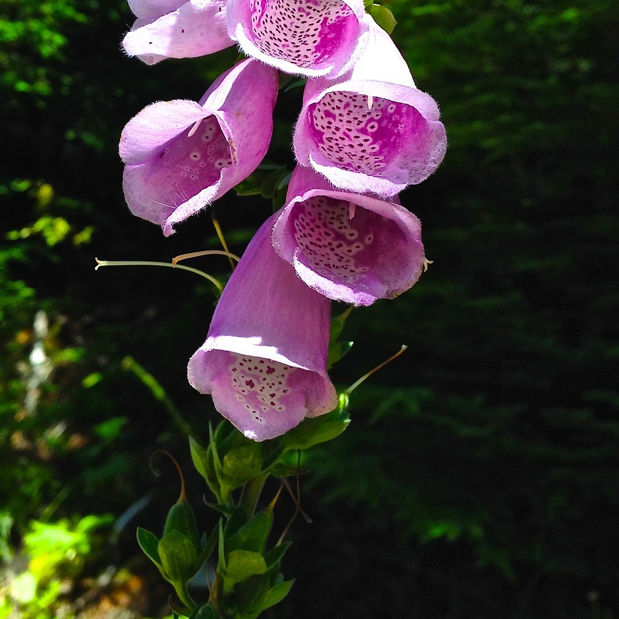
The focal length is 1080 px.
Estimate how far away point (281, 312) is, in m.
0.22
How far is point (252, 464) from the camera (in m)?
0.23
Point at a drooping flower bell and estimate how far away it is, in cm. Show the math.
Location: (266, 347)
Edges: (266, 438), (272, 215)
Size in the image = sqrt((272 - 266)^2 + (438 - 215)^2) = 223 px
Actual size: about 4.6 cm
Depth = focal length * actual size / size in the image = 1080 * 4.6 / 223 = 22.3 cm
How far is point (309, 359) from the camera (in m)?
0.22
